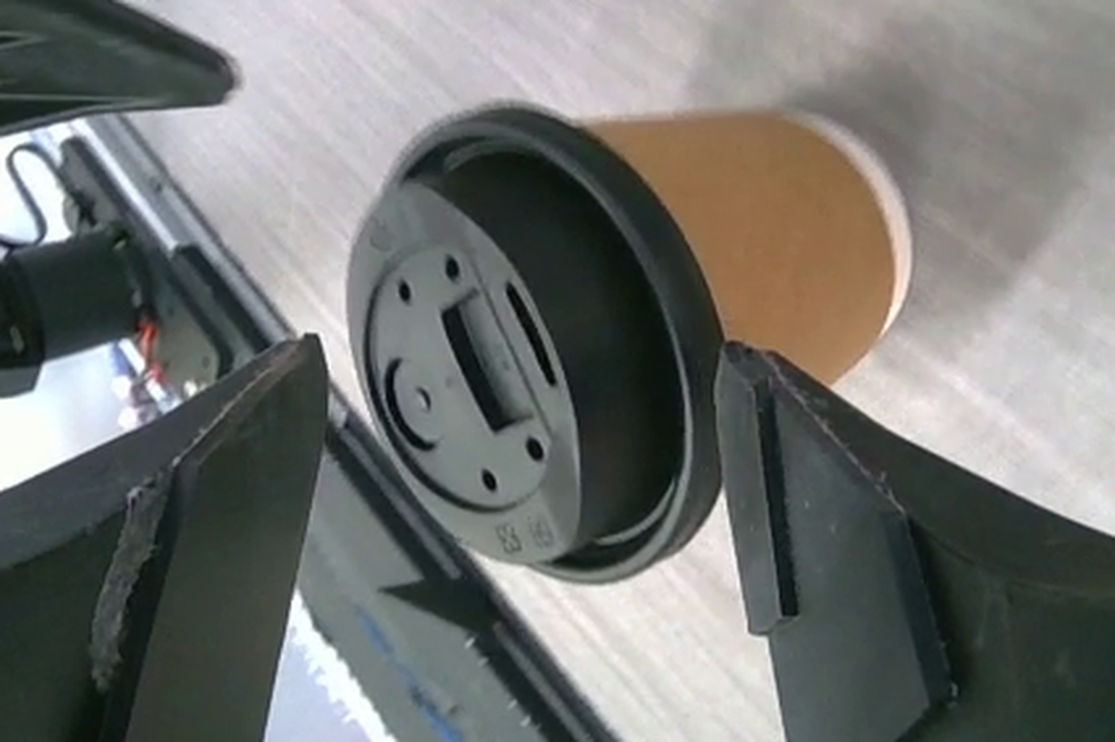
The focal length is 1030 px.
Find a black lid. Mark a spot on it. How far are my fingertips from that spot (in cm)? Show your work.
Where the fingertips would meet: at (522, 367), depth ≈ 14.9 cm
Black lid: at (533, 323), depth ≈ 16.2 cm
Forward = object depth - fingertip depth = 16.2 - 14.9 = 1.3 cm
Right of the fingertips ≈ 0.2 cm
Down from the fingertips ≈ -0.5 cm
Total distance = √(forward² + right² + down²) = √(1.3² + 0.2² + (-0.5)²) = 1.4 cm
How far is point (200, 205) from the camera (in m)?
0.507
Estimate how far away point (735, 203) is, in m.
0.185
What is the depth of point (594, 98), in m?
0.286
